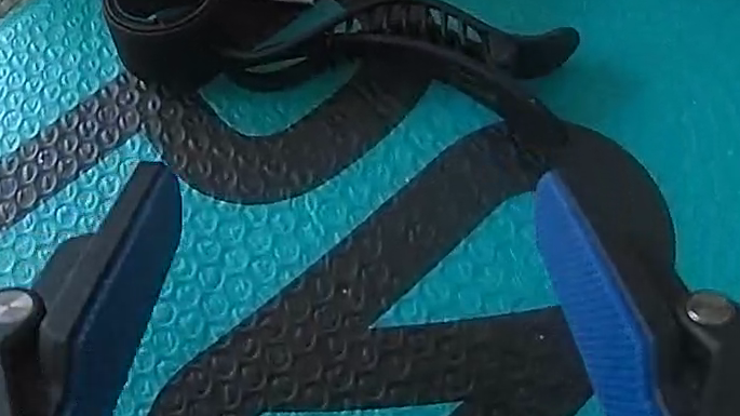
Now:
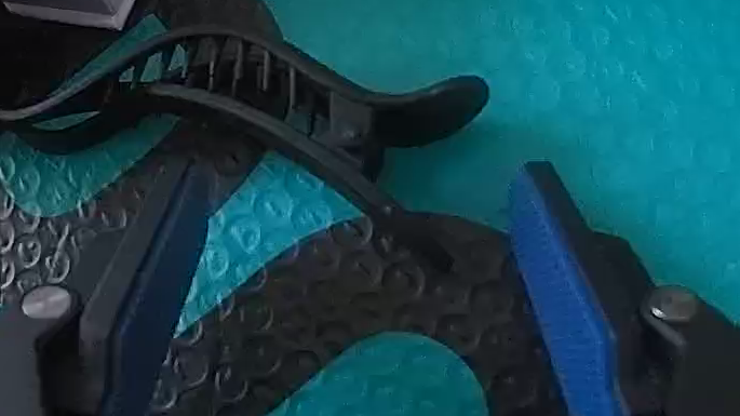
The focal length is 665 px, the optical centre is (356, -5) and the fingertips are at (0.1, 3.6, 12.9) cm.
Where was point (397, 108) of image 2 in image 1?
[530, 44]
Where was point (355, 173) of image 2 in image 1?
[507, 83]
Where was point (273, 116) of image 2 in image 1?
[453, 50]
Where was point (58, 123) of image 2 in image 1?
[273, 66]
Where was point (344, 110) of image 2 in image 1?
[498, 45]
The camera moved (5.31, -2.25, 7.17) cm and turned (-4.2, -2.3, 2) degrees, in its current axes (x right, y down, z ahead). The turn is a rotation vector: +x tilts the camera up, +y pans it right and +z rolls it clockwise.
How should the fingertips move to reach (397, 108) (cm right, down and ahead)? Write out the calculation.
In image 1: (530, 44)
Lens distortion: small
With the camera's turn undone = (530, 44) rotated by (4.2, 2.3, -2) degrees = (559, -11)
Parallax in x = 559 - 397 = 162 px
Pixels from centre = 559 - 356 = 203 px
Depth = (focal length · move right - pixels from centre · move ahead) / parallax = (665 · 5.31 - 203 · 7.17) / 162 = (3531.15 - 1455.51) / 162 = 2075.64 / 162 = 12.8 cm
Right of the camera = (x - centre x) · depth / focal length = (397 - 356) · 12.8 / 665 = 0.8 cm
Down from the camera = (y - centre y) · depth / focal length = (108 - (-5)) · 12.8 / 665 = 2.2 cm
Offset = (right, down, depth) - fingertips = (0.8, 2.2, 12.8) - (0.1, 3.6, 12.9) = (0.7, -1.4, -0.1) cm
Would closing now pinch that exact spot? maybe
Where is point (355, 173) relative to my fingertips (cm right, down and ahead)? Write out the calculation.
In image 1: (507, 83)
Lens distortion: small
With the camera's turn undone = (507, 83) rotated by (4.2, 2.3, -2) degrees = (536, 29)
Parallax in x = 536 - 355 = 181 px
Pixels from centre = 536 - 356 = 180 px
Depth = (focal length · move right - pixels from centre · move ahead) / parallax = (665 · 5.31 - 180 · 7.17) / 181 = (3531.15 - 1290.6) / 181 = 2240.55 / 181 = 12.4 cm
Right of the camera = (x - centre x) · depth / focal length = (355 - 356) · 12.4 / 665 = 0.0 cm
Down from the camera = (y - centre y) · depth / focal length = (173 - (-5)) · 12.4 / 665 = 3.3 cm
Offset = (right, down, depth) - fingertips = (0.0, 3.3, 12.4) - (0.1, 3.6, 12.9) = (-0.1, -0.3, -0.5) cm
Would closing now pinch that exact spot? yes
